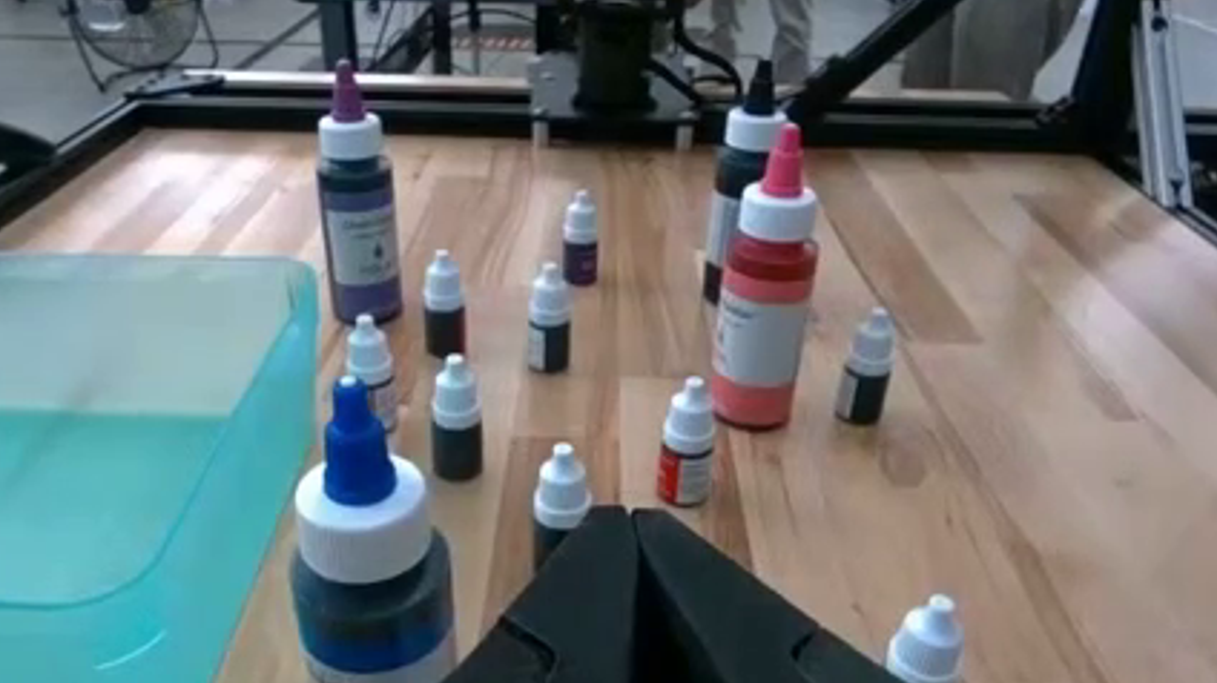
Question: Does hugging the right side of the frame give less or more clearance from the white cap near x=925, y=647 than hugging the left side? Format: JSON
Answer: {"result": "less"}

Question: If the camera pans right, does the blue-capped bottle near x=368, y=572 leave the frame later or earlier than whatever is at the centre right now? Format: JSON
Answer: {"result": "earlier"}

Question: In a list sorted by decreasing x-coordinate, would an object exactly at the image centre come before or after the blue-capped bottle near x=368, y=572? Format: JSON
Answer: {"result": "before"}

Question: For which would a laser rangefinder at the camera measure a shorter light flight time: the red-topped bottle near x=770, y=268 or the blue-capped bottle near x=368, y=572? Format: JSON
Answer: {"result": "the blue-capped bottle"}

